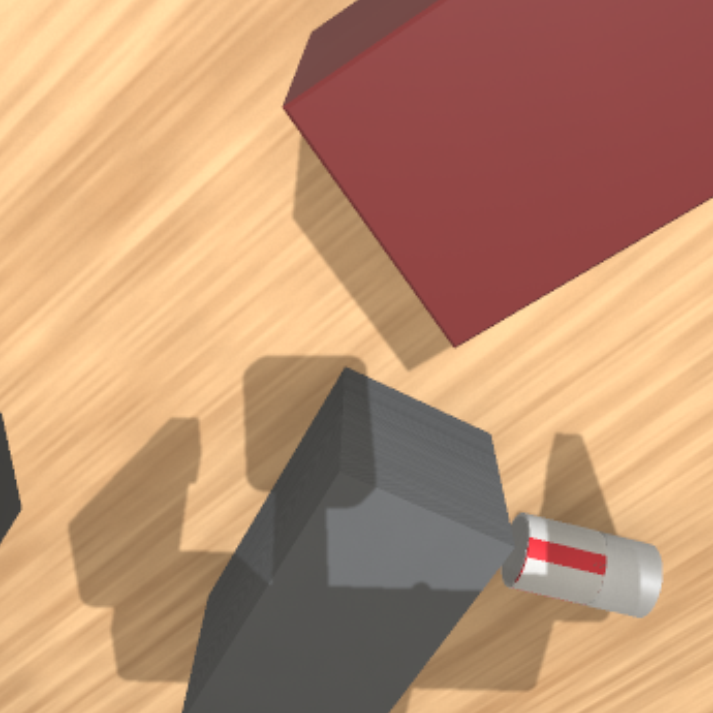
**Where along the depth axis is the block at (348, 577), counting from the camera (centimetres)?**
26.2 centimetres

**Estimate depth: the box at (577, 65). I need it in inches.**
6.4 inches

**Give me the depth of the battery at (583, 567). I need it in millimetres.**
304 millimetres

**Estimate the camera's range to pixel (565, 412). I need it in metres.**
0.303 metres

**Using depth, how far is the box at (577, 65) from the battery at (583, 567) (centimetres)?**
19.2 centimetres

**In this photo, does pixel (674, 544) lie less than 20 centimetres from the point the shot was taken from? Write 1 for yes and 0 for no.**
0

